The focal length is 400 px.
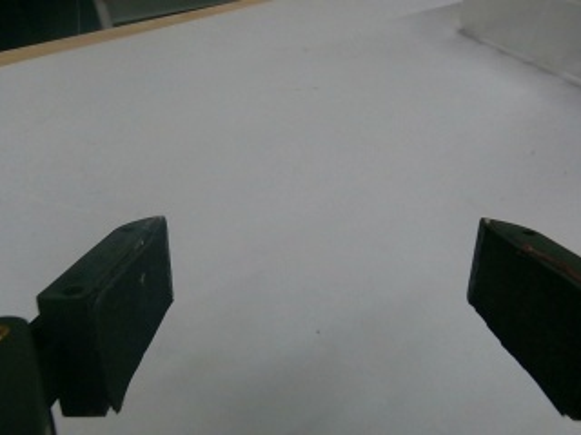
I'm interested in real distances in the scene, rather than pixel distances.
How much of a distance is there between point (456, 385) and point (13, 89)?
35.4 cm

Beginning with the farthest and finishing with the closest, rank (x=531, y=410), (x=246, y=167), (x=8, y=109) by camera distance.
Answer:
(x=8, y=109) > (x=246, y=167) > (x=531, y=410)

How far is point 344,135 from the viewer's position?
0.862 feet

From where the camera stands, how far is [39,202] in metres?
0.216

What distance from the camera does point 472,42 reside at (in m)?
0.364

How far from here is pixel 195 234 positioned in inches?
7.92

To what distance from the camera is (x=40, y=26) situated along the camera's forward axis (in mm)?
1424

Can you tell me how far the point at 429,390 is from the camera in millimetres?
150

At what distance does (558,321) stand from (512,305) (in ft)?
0.038

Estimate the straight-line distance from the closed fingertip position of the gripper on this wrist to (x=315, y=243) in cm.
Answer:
8.5

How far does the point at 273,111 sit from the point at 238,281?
14.5 centimetres

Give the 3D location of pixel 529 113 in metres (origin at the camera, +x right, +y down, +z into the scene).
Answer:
(0.171, -0.075, 0.283)

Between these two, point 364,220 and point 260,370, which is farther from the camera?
point 364,220

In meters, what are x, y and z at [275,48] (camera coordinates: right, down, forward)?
(-0.014, -0.152, 0.352)

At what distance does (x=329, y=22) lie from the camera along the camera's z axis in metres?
0.394

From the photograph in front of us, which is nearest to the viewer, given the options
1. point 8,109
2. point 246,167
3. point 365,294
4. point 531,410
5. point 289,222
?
point 531,410

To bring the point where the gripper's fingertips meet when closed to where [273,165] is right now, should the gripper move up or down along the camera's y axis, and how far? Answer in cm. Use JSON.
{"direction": "up", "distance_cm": 3.9}

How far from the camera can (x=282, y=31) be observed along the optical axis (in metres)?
0.377

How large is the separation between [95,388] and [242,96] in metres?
0.256

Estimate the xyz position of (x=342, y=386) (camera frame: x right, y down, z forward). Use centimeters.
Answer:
(2.0, 6.5, 15.1)

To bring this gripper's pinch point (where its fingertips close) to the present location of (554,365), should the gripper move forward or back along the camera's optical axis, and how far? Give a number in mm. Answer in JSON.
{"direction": "back", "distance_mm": 40}

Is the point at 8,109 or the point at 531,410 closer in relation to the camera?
the point at 531,410

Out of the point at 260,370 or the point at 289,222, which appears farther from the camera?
the point at 289,222

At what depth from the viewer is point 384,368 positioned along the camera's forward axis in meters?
0.156

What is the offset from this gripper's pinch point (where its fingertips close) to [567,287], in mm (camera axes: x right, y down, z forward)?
(41, 5, -44)

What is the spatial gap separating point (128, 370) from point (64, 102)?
277mm
